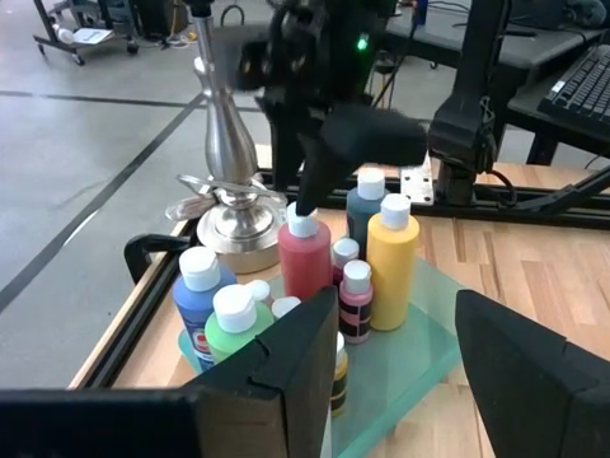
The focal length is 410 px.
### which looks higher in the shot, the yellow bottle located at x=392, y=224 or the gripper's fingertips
the yellow bottle located at x=392, y=224

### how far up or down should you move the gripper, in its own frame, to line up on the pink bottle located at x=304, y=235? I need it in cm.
7.4 cm down

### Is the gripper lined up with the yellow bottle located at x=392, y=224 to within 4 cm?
no

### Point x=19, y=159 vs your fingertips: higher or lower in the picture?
higher

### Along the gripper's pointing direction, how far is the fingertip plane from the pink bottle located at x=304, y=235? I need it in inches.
10.0 in

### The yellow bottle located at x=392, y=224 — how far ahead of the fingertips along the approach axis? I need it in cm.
26.5 cm

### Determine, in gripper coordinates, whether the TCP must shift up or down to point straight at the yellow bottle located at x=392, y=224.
down

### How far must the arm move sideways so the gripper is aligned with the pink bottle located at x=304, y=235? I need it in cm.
6.2 cm left

